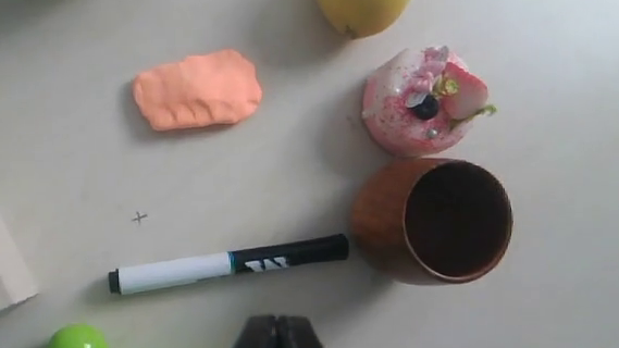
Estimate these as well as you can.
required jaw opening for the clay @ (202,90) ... 4.3 centimetres.
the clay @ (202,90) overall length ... 7.4 centimetres.
